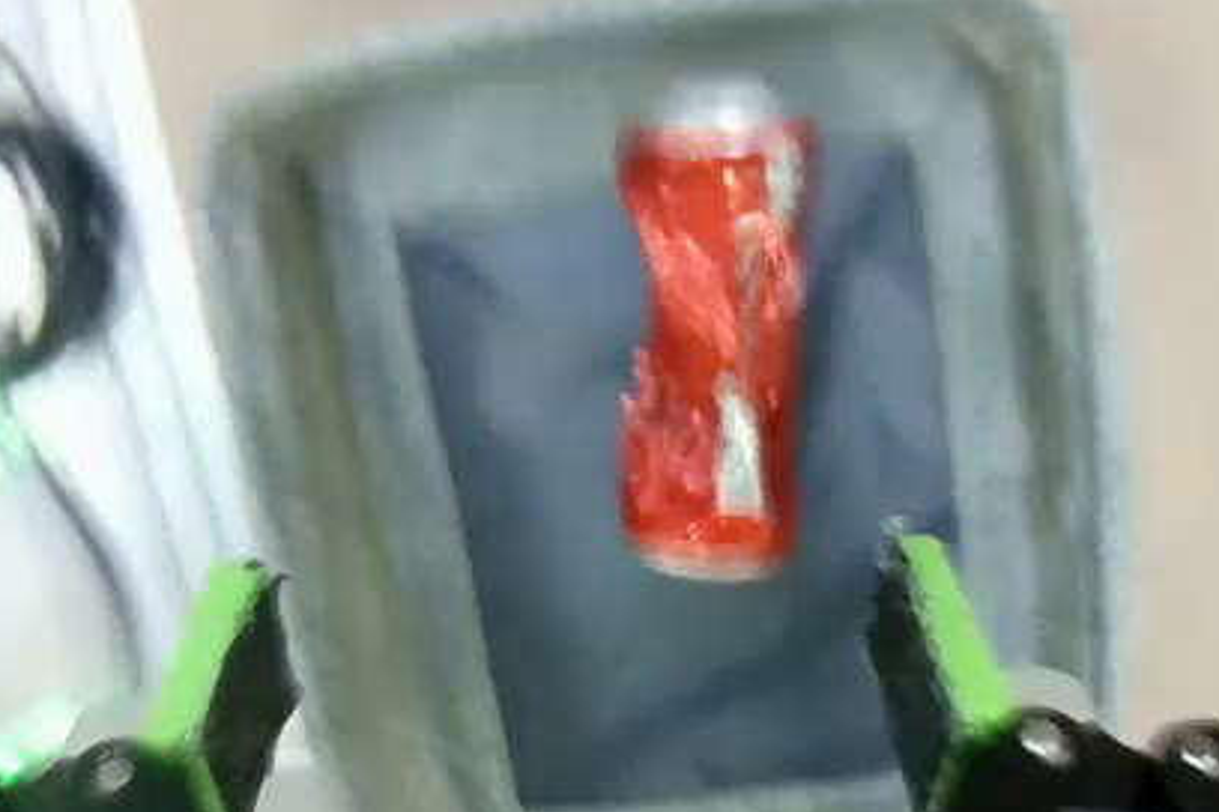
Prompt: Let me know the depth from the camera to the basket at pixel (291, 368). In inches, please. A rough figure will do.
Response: 12

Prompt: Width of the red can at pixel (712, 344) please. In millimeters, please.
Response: 44

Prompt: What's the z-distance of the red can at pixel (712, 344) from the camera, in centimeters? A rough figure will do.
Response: 29

